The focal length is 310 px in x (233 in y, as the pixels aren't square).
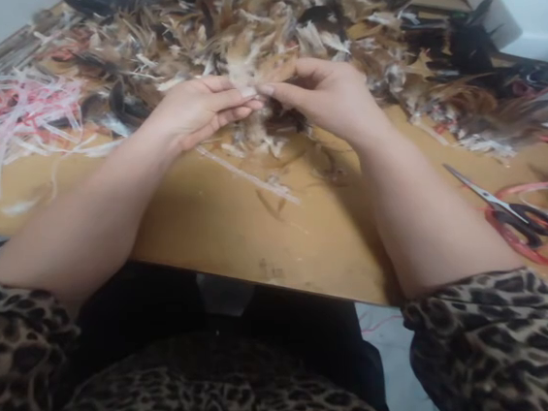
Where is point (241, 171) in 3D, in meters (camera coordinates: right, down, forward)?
(-0.037, -0.051, 0.346)

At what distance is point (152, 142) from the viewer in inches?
9.62

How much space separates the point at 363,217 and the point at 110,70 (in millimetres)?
389

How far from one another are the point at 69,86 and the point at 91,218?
255 millimetres

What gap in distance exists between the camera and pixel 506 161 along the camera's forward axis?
0.442m

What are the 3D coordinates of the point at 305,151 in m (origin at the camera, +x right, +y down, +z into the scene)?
(0.038, -0.090, 0.380)

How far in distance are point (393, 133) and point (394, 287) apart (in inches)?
7.64

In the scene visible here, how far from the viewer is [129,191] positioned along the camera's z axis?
246 mm

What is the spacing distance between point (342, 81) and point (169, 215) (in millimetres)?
228

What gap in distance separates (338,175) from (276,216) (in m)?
0.102

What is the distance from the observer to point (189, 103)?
252 mm

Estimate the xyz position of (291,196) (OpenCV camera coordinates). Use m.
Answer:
(0.017, -0.014, 0.349)

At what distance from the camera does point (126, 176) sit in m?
0.238

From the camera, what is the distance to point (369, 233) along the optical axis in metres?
0.353

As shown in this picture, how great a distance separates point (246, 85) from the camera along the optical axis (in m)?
0.271

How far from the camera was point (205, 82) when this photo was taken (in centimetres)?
27.2

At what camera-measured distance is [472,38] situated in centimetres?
54.4
